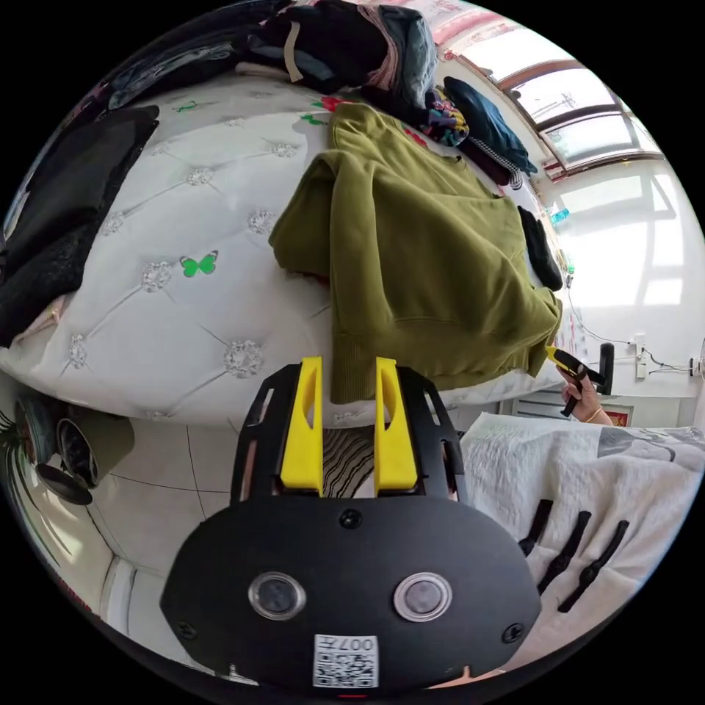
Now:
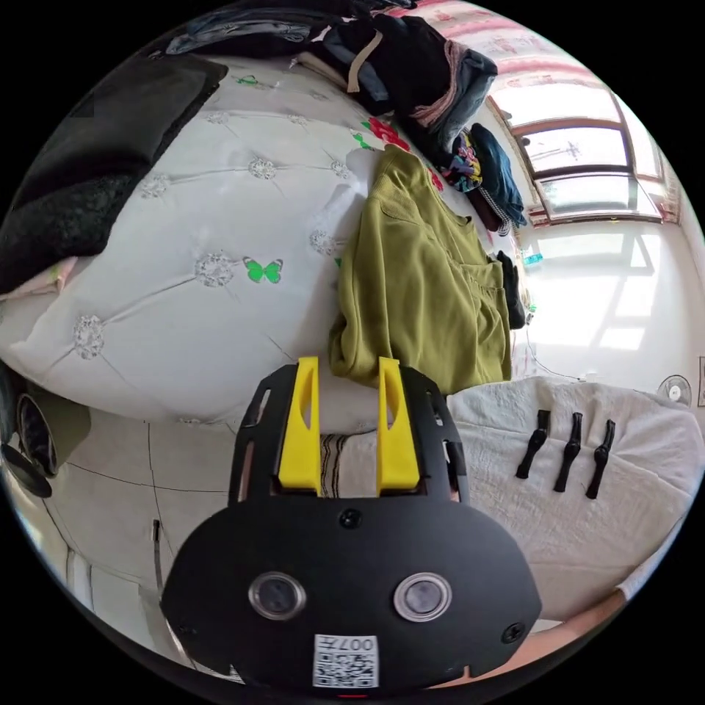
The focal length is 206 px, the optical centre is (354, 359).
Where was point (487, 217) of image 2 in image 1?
[493, 171]
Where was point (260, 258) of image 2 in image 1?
[195, 255]
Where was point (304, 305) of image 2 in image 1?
[241, 288]
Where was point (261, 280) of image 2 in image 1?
[196, 274]
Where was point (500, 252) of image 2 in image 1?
[519, 207]
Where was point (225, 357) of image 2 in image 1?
[168, 352]
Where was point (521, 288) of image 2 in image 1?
[553, 247]
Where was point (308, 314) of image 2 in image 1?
[245, 296]
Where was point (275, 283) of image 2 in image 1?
[210, 273]
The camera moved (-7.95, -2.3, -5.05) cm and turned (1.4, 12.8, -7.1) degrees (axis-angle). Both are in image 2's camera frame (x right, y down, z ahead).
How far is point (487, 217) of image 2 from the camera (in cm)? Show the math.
Same point in image 1: (493, 171)
Lens distortion: too large to triangulate
Estimated depth: about 60.6 cm
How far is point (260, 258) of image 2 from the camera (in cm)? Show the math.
Same point in image 1: (195, 255)
Lens distortion: too large to triangulate
Estimated depth: about 16.3 cm
